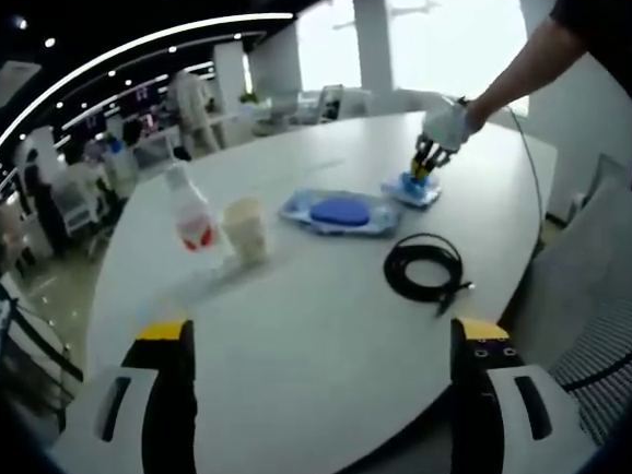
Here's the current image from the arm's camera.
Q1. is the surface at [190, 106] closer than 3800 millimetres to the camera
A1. Yes

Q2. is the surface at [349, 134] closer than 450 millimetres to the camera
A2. No

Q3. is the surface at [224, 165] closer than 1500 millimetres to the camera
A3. Yes

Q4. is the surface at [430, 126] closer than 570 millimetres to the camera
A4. Yes

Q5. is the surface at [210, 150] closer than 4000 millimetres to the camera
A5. Yes

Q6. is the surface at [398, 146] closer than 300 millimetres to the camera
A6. No

